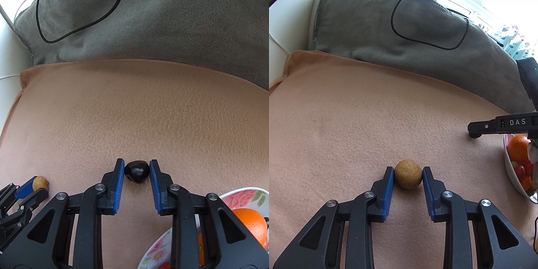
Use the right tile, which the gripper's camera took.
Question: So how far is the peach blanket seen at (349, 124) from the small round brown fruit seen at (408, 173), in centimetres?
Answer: 9

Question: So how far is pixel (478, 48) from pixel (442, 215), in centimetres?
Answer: 32

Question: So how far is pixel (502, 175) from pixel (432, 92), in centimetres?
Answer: 22

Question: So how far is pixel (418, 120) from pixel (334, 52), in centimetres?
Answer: 25

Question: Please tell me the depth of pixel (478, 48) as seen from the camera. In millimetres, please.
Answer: 209

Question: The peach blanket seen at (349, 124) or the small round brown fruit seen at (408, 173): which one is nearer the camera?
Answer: small round brown fruit

